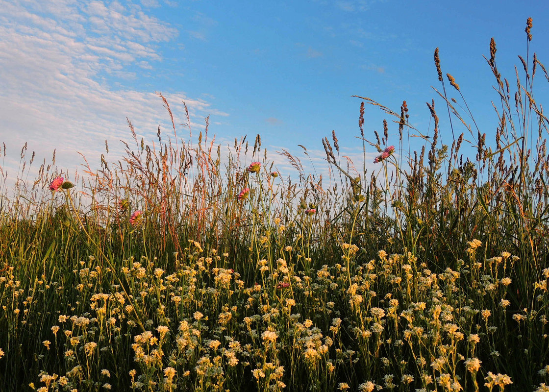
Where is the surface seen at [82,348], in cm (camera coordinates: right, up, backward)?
(-103, -82, -211)

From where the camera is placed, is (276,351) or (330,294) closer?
(276,351)

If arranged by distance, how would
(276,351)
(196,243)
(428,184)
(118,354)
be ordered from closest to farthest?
1. (276,351)
2. (118,354)
3. (196,243)
4. (428,184)

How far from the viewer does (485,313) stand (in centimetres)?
195

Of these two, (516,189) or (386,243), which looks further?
(386,243)

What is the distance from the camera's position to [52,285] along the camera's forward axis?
3180 mm

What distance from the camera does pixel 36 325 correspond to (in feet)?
8.67

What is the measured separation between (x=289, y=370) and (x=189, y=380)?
1.74 ft

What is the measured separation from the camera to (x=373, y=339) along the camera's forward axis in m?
2.32

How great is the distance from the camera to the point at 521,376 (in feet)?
6.02

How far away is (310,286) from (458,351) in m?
0.88

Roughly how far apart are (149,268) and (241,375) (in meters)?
1.21

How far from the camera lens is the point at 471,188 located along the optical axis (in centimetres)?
311

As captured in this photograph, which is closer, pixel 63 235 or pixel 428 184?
pixel 428 184

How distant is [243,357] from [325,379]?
637mm

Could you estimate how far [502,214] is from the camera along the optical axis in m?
3.38

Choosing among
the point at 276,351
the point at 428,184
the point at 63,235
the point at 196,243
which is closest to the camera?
the point at 276,351

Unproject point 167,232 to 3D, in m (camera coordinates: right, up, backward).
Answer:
(-1.06, -0.37, -3.90)

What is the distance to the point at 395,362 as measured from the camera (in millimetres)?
2080

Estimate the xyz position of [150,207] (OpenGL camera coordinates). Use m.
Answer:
(-1.26, -0.11, -4.02)

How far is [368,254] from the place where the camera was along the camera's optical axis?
3.46 metres

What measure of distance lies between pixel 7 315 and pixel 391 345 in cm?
245

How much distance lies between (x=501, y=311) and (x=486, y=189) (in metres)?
1.42
